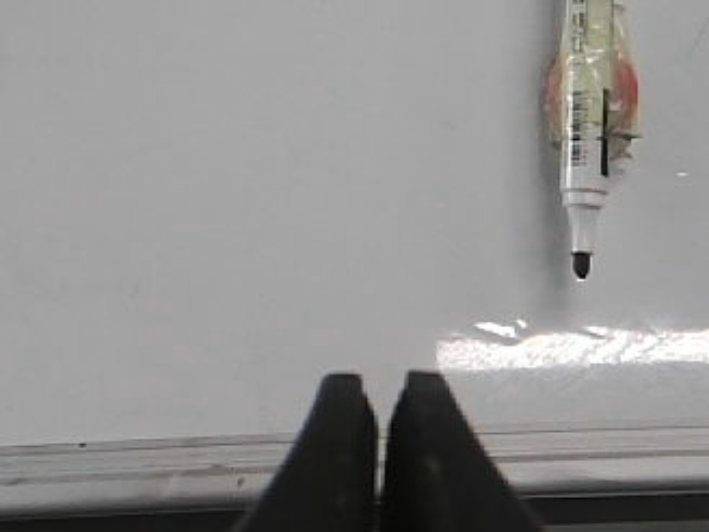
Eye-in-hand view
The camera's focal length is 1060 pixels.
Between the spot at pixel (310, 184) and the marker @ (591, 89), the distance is 3.7 inches.
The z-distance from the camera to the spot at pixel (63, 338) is 13.4 inches.
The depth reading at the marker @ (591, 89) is 12.8 inches.
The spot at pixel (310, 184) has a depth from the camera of 13.6 inches.
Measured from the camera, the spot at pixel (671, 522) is 13.2 inches away.
